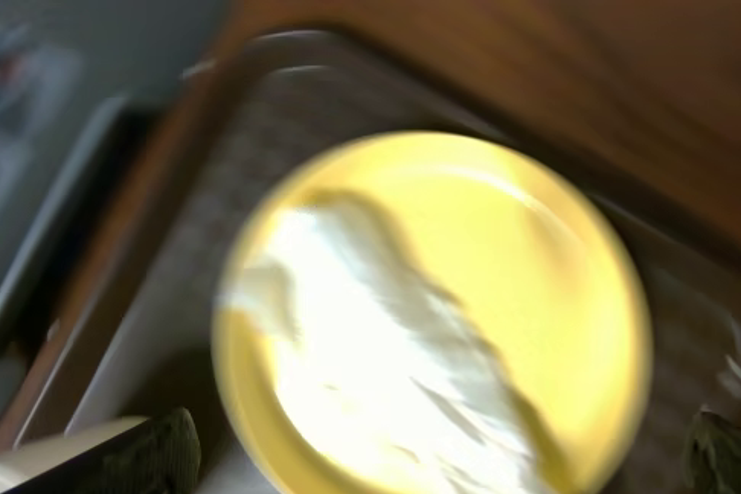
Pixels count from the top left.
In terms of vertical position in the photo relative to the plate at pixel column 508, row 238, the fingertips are further down.
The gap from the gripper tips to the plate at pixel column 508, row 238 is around 146 mm.
